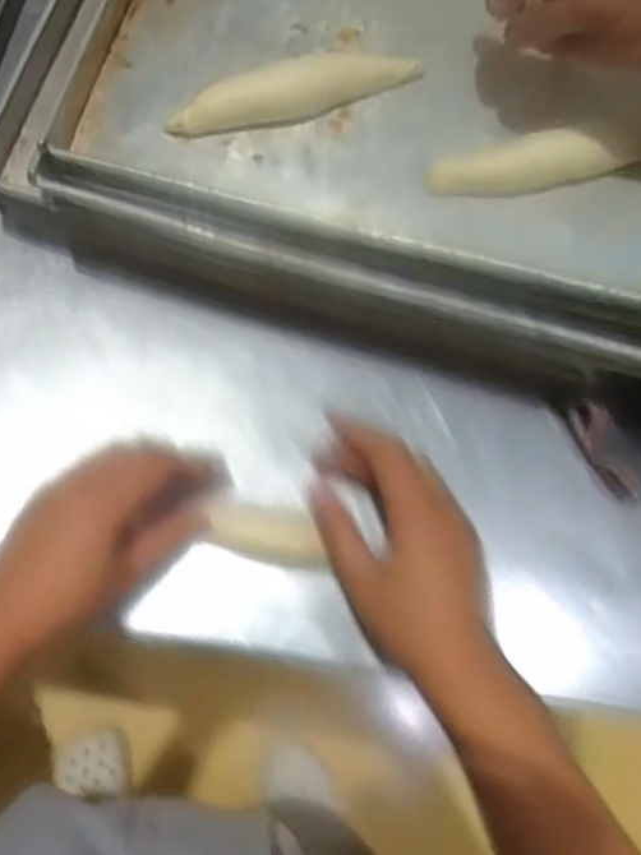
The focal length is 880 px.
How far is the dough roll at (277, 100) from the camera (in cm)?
49.3
